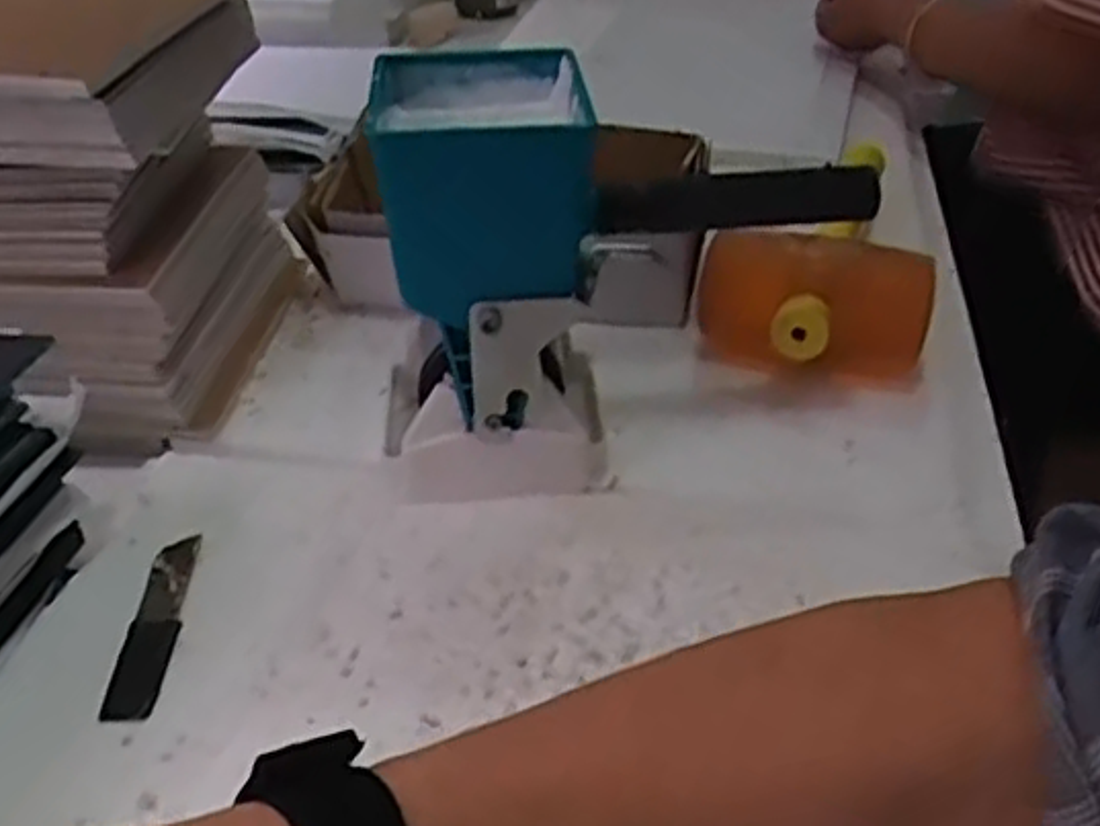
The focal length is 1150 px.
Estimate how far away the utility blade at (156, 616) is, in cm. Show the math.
Edges: (189, 537), (121, 723)
Physical size: about 8.2 cm
Size in the image = sqrt((189 - 121)^2 + (723 - 537)^2) = 198 px
Depth = focal length * physical size / size in the image = 1150 * 8.2 / 198 = 47.6 cm
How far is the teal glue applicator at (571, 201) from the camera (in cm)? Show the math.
Edges: (381, 201), (880, 201)
Physical size: about 23.4 cm
Size in the image = 880 - 381 = 499 px
Depth = focal length * physical size / size in the image = 1150 * 23.4 / 499 = 53.9 cm
